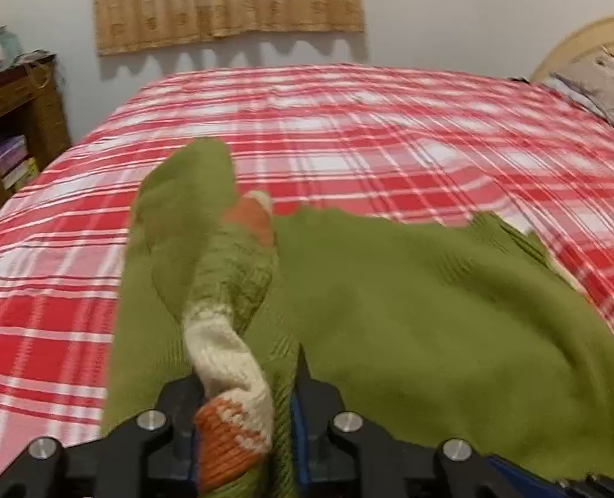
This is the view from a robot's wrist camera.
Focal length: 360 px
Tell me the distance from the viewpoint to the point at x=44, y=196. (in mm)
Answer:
341
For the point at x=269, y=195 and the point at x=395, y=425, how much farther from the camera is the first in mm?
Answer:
199
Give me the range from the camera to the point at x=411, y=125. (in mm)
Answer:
538
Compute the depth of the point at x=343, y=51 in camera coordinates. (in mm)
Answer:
1762
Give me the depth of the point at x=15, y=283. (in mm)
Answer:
204
